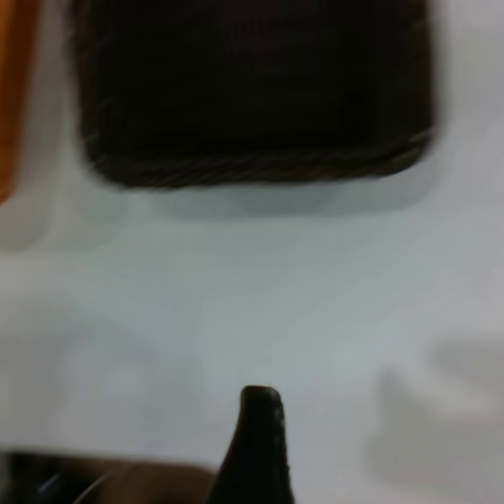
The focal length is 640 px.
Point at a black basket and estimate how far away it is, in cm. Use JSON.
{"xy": [256, 93], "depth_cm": 43.8}
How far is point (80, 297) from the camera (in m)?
0.467
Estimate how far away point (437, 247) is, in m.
0.400
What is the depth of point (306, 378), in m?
0.412
